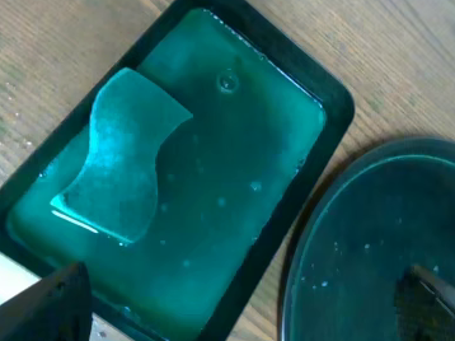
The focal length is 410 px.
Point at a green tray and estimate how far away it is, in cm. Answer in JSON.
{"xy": [273, 104], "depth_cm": 39.1}
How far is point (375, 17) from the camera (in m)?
0.463
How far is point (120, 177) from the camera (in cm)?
29.8
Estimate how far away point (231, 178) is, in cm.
36.0
